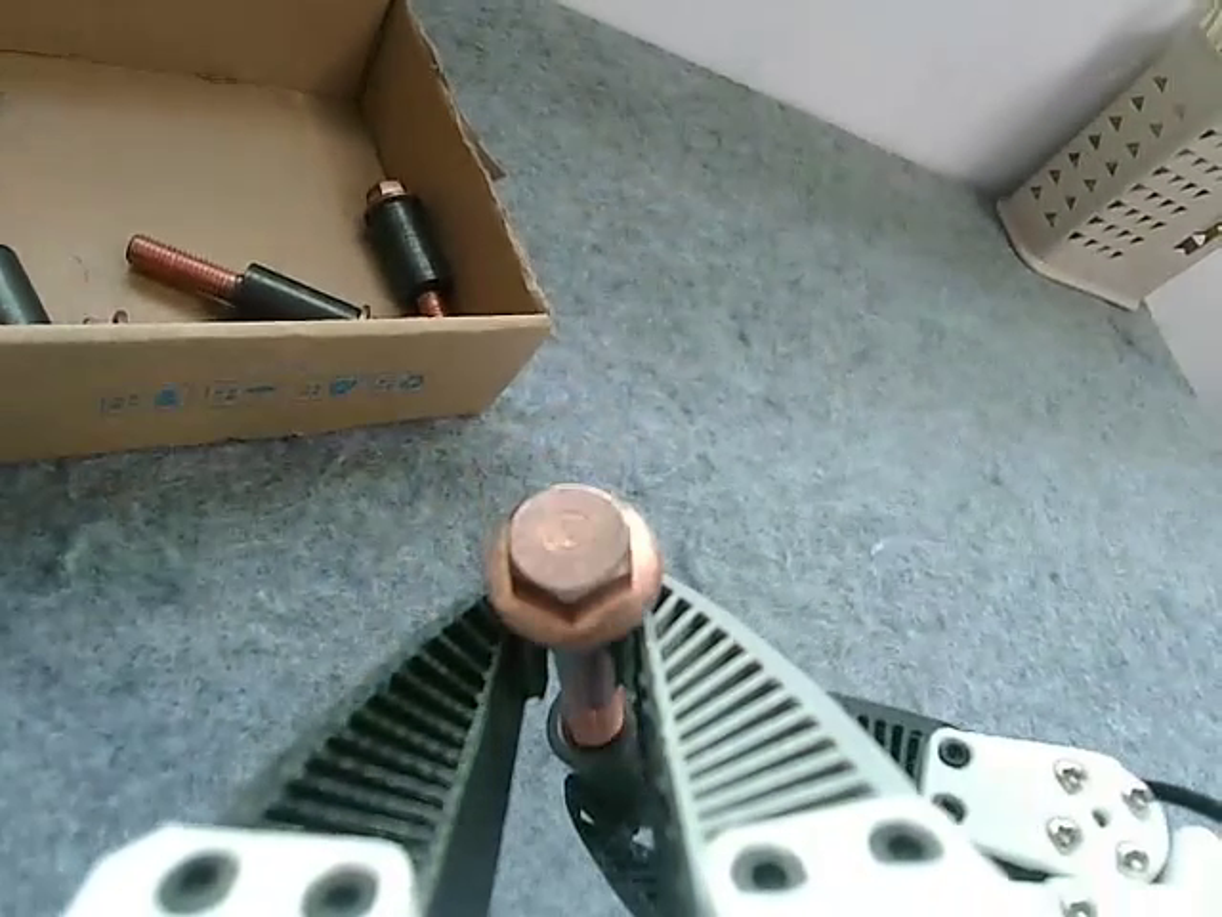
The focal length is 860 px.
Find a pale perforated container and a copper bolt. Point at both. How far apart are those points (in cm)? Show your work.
Pale perforated container: at (1137, 182), depth ≈ 57.1 cm
Copper bolt: at (569, 572), depth ≈ 10.8 cm
Difference across the image ≈ 40.4 cm
Depth difference = 57.1 - 10.8 = 46.3 cm
Straight-line distance = √(difference across the image² + depth difference²) = √(40.4² + 46.3²) = 61.4 cm
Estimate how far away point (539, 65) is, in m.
0.420
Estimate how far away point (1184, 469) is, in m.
0.564
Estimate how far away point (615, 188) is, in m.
0.401
